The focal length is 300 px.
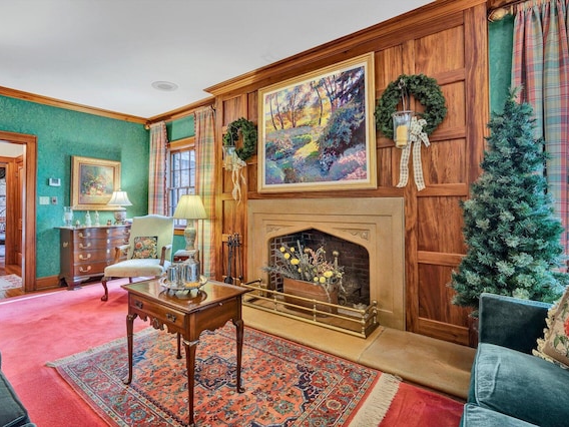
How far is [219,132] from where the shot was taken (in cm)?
423

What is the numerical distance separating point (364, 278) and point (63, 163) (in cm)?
479

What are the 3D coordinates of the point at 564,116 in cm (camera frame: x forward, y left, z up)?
(222, -198, 68)

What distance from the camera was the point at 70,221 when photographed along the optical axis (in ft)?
14.9

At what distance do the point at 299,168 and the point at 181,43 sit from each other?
5.86 ft

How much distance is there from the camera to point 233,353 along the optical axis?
2.43 m

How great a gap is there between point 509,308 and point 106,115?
5.87 metres

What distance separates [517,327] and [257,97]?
3386mm

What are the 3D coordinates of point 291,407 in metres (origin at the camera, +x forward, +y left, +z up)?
(1.81, -0.04, -1.17)

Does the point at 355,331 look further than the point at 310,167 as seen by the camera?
No

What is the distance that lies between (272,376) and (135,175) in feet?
15.4

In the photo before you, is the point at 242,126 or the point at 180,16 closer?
the point at 180,16

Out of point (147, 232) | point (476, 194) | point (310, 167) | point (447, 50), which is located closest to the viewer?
point (476, 194)

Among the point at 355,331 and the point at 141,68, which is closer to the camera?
the point at 355,331

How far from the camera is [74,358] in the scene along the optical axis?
7.58ft

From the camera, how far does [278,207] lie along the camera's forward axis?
11.8 ft

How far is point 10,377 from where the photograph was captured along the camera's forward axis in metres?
2.04

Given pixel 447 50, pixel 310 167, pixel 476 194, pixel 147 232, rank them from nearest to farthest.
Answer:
pixel 476 194, pixel 447 50, pixel 310 167, pixel 147 232

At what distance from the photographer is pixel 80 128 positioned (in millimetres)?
4753

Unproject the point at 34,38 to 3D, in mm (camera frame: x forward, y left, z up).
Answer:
(2825, 2464, 1720)

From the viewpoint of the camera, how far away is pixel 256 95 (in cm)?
385

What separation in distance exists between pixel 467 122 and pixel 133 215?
5.29 meters

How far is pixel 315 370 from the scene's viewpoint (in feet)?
7.24
